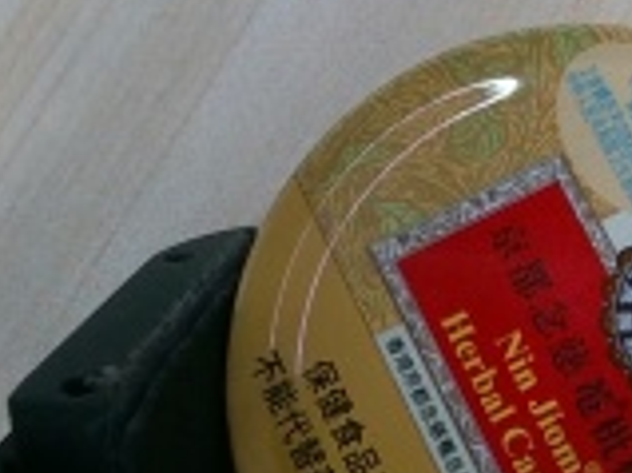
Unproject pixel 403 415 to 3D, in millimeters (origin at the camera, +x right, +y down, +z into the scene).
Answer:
(9, 17, 83)

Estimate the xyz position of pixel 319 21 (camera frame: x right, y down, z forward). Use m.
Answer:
(0.001, -0.029, 0.117)

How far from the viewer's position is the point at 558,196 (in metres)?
0.076

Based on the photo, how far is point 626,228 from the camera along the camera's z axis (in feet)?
0.267

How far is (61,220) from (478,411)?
0.063m

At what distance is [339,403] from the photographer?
8.1 centimetres

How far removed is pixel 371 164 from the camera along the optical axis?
0.247ft

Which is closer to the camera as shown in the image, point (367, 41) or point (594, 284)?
point (594, 284)

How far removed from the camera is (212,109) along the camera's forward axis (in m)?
0.118

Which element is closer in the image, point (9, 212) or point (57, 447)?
point (57, 447)

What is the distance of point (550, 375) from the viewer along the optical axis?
0.080 metres

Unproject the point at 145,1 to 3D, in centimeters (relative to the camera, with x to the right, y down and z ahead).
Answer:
(-2.2, -3.1, 12.2)

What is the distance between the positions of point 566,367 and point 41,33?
0.084 m

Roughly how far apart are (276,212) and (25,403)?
24mm

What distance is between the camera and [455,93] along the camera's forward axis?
7.5 cm

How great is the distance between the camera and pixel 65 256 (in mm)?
118

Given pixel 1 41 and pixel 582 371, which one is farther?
pixel 1 41

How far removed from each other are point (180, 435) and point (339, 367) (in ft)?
0.047

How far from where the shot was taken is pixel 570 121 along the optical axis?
0.072 meters
